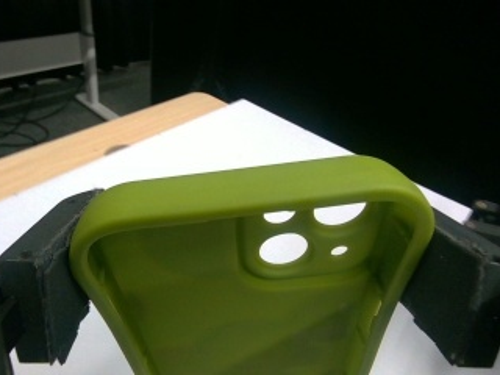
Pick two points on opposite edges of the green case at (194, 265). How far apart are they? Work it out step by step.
True span ≈ 7.5 cm
Edges: (71, 265), (414, 265)
Apparent span = 414 − 71 = 343 px
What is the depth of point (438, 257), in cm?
7.2
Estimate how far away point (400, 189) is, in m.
0.065
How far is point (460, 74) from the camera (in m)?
0.746
